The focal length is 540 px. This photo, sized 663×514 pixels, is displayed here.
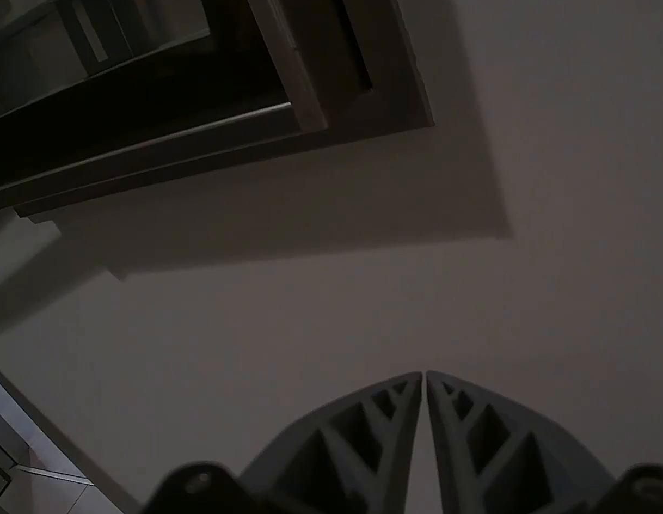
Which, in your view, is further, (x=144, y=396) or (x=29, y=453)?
(x=29, y=453)

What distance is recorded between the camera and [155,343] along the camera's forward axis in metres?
0.47

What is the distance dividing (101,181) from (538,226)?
23.2cm

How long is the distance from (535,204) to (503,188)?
19 millimetres

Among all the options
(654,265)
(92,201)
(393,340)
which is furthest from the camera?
(92,201)

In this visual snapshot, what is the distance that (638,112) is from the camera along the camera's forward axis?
21.0 centimetres

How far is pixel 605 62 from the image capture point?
205 mm

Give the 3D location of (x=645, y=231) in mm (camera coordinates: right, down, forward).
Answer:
(154, -12, 240)

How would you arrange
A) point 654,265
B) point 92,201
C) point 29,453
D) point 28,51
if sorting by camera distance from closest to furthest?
point 654,265 < point 28,51 < point 92,201 < point 29,453

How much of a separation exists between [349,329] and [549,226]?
0.16m

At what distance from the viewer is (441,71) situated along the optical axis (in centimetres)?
23.7

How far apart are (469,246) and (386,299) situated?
7.2cm

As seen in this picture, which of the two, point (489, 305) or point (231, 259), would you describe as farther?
point (231, 259)

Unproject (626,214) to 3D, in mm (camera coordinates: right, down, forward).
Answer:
(143, -21, 239)

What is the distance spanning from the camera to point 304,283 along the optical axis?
0.35 metres

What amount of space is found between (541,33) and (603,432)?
263 mm

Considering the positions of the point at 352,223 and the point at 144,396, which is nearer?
the point at 352,223

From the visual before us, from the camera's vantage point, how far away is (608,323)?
27.9 centimetres

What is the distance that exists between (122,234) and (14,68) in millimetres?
141

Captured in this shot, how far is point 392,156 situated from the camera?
0.27 metres

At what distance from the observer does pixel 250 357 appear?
42.5cm

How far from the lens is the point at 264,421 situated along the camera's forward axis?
47.5cm

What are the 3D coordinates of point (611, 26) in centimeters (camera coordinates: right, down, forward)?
(11.4, -9.6, 19.6)
